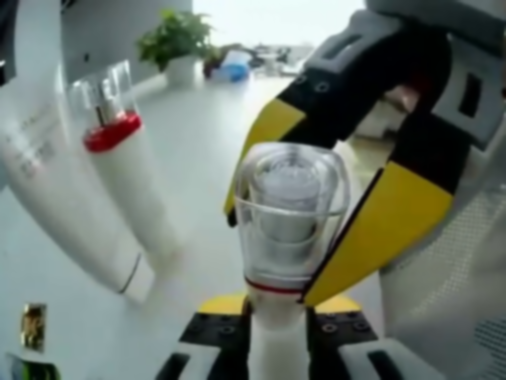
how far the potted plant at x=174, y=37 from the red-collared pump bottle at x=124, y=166 33 inches
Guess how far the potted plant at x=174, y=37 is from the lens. 25 inches
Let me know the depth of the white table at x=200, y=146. 14 inches
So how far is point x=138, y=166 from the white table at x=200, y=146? 9 inches
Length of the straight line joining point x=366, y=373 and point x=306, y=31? 87 inches
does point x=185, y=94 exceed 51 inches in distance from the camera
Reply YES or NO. NO
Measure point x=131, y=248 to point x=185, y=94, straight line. 25 inches
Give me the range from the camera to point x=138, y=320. 5 inches
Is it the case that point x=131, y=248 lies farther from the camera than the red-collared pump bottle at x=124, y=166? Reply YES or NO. YES
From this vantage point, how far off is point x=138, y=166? 5 inches
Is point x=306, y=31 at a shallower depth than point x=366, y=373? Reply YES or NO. NO
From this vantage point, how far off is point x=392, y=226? 2 inches
